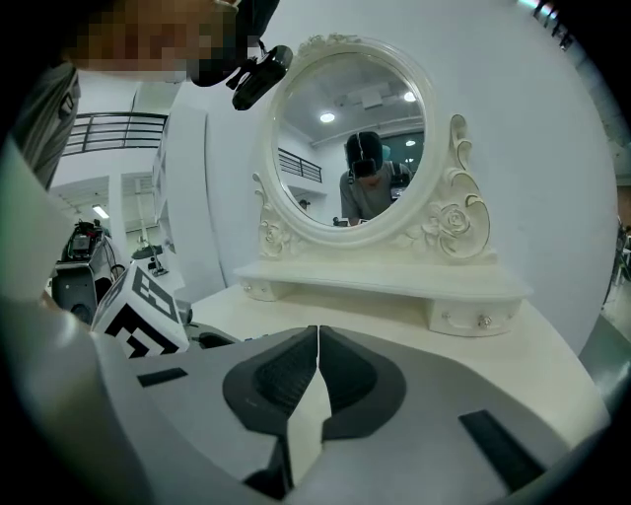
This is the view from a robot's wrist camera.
Prompt: Give the depth of the spot at 185,295 relative to the camera.
Response: 67.9 centimetres.

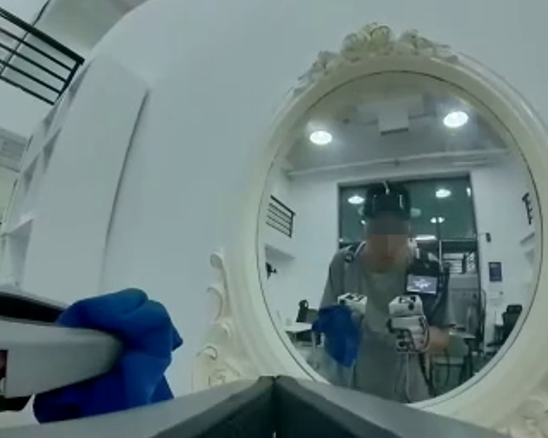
Prompt: Give the depth of the spot at 176,235 relative to the camera.
Response: 60.2 centimetres.

